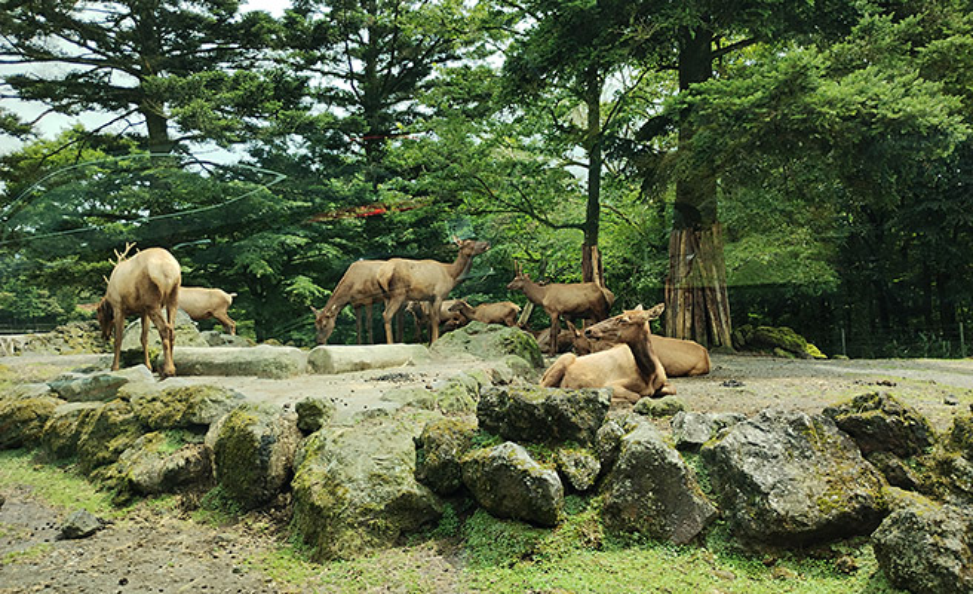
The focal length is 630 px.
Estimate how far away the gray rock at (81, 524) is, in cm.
480.7
